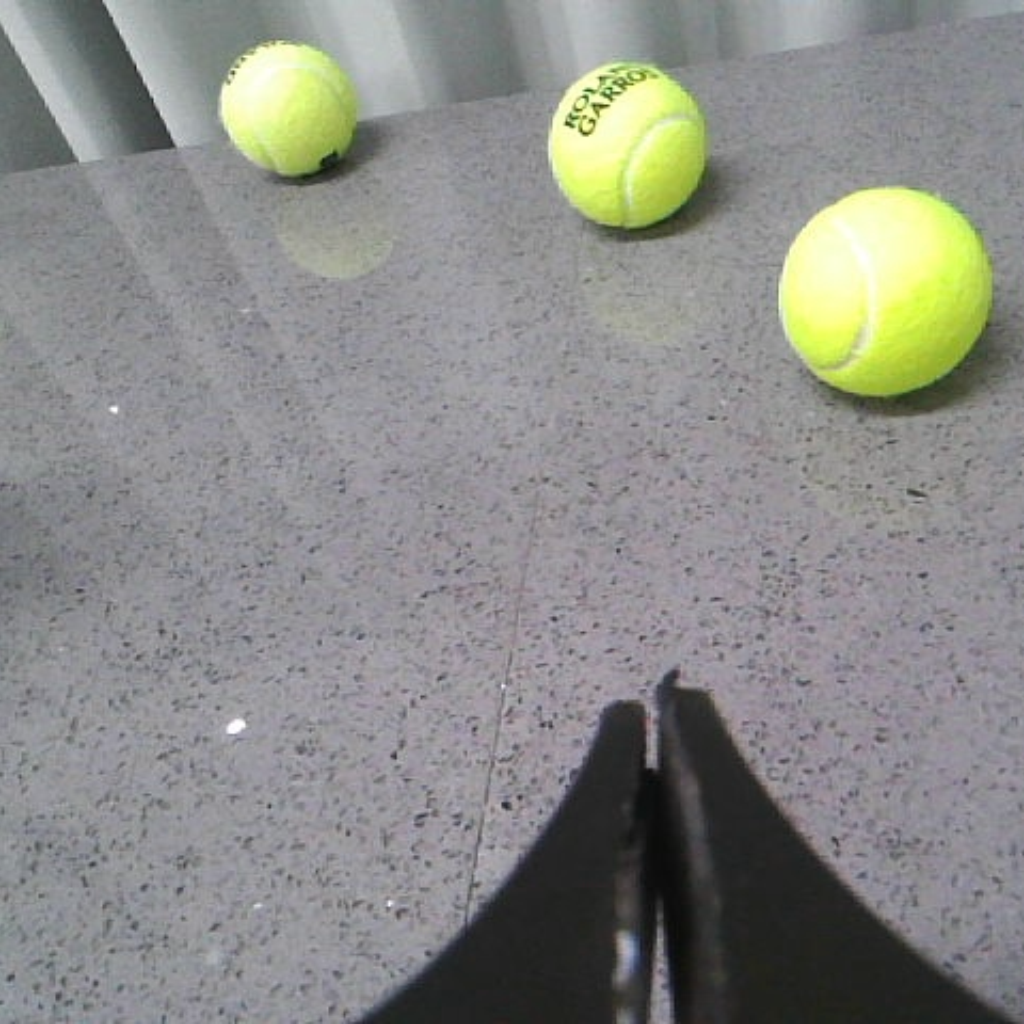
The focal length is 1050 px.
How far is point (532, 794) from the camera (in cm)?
27.2
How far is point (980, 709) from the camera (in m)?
0.268
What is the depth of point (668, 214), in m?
0.462
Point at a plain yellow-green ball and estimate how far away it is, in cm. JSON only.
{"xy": [886, 282], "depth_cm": 31.9}
